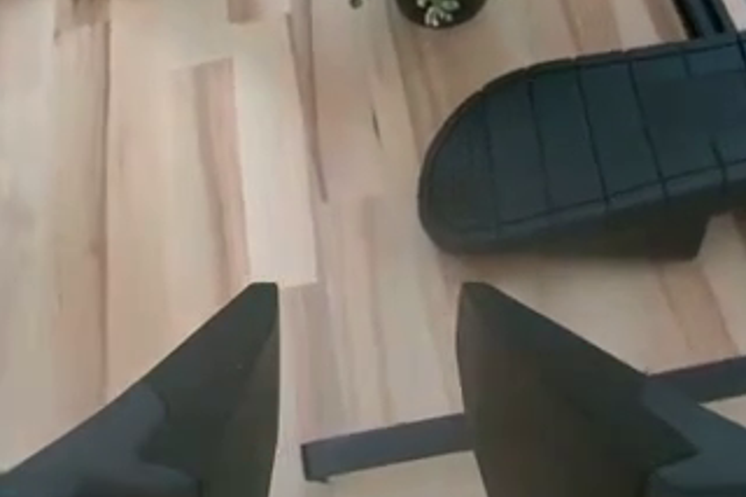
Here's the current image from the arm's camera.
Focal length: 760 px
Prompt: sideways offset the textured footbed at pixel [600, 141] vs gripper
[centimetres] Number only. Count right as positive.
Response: 14.5

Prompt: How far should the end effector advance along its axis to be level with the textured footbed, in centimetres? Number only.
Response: 28.2

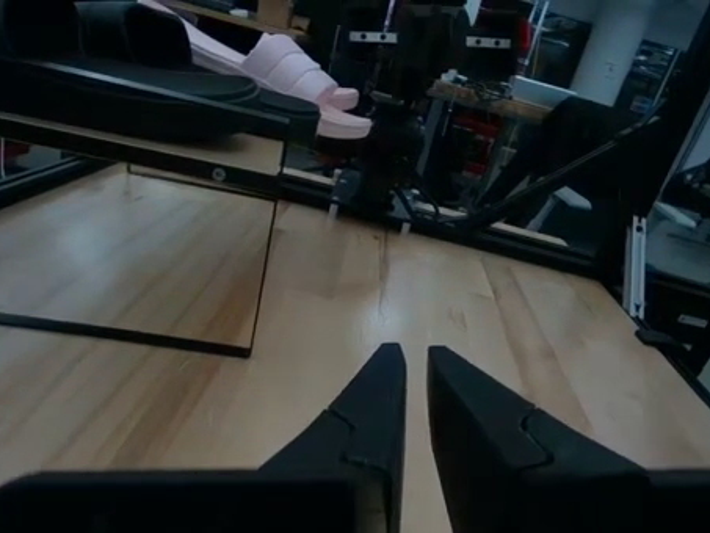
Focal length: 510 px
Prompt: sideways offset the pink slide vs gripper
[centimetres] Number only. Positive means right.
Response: -9.9

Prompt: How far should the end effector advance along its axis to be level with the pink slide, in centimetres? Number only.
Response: 42.5

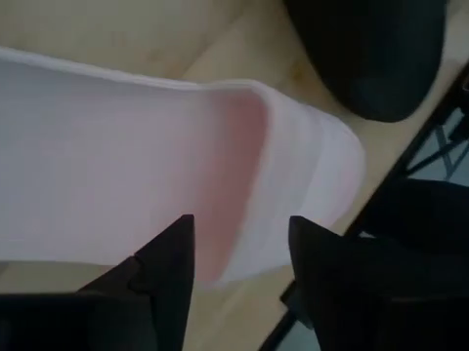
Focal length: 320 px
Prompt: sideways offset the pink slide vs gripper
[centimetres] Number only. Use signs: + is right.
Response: -8.0

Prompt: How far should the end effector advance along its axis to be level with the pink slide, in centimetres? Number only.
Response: 4.3

